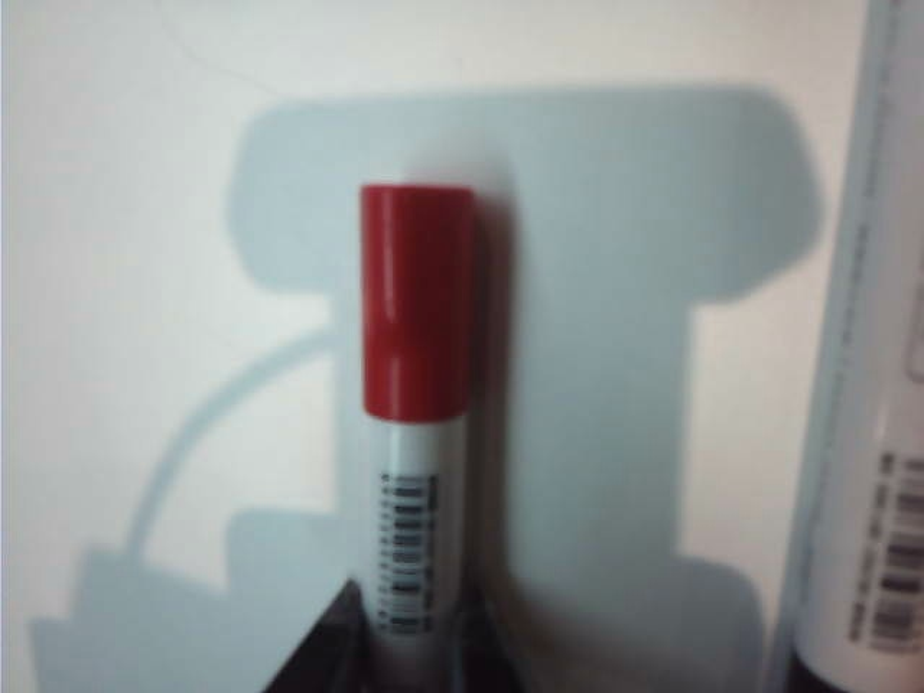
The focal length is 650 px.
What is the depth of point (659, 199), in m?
0.084
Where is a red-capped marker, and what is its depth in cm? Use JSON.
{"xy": [419, 227], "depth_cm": 7.8}
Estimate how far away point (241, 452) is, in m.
0.109
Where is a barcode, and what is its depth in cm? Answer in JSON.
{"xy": [406, 497], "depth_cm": 8.4}
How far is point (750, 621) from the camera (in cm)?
9.2
